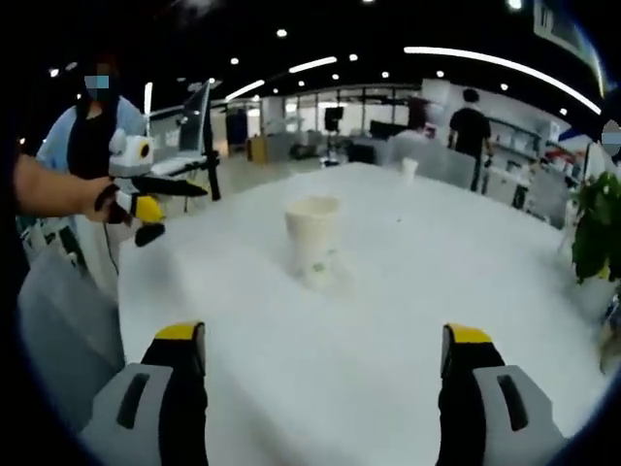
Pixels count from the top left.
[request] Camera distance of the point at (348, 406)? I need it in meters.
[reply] about 0.142 meters
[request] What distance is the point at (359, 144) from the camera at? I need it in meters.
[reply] about 4.246 meters
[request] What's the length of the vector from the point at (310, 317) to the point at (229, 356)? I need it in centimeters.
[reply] about 11.1 centimeters
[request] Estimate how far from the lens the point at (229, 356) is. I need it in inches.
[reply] about 7.2 inches
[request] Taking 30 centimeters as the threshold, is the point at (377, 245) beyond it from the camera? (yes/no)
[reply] yes
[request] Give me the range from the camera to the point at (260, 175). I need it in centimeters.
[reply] about 429.6 centimeters
